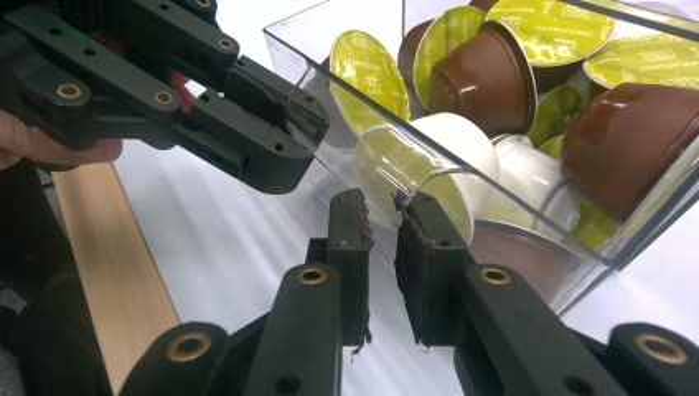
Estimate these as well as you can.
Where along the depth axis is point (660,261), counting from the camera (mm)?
About 176 mm.
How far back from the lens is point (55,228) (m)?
It's 0.369 m away.
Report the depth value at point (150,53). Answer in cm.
Close to 13.6 cm.
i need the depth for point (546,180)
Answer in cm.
About 11.8 cm.
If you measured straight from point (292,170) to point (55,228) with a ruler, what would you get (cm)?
I get 39.1 cm.
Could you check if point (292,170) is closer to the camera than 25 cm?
Yes
